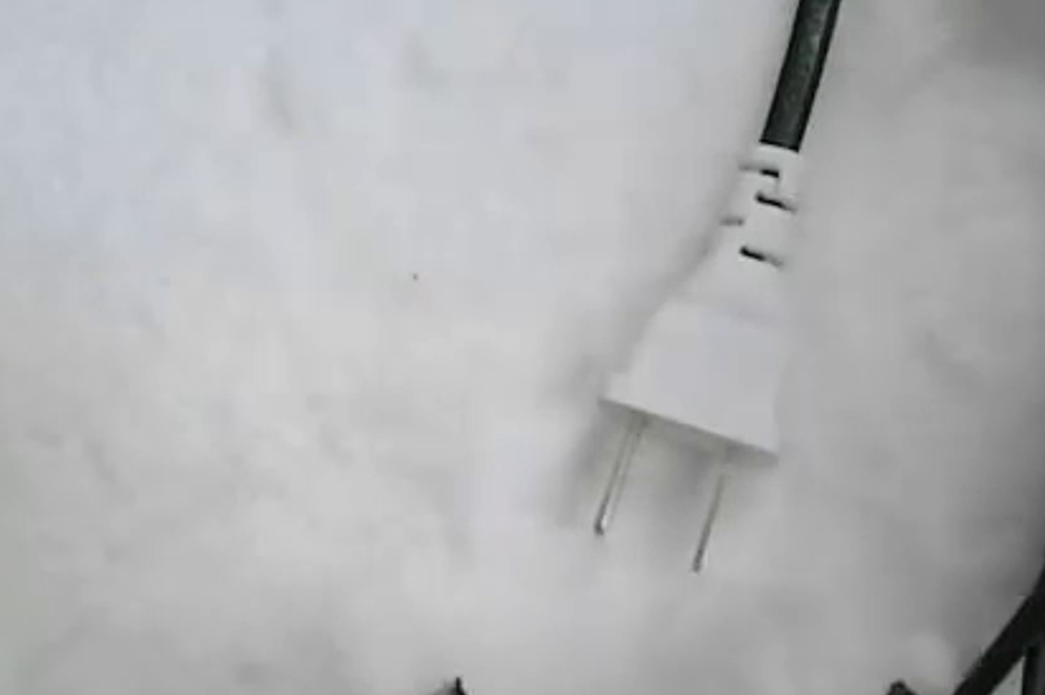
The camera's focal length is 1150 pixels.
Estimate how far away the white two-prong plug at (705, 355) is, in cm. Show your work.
Real size ≈ 1.7 cm
Edges: (636, 349), (785, 362)
Size in pixels = √((785 - 636)² + (362 - 349)²) = 150 px
Distance = focal length × real size / size in pixels = 1150 × 1.7 / 150 = 13.0 cm
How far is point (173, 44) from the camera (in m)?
0.146
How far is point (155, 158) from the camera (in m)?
0.148
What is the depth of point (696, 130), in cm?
13.6
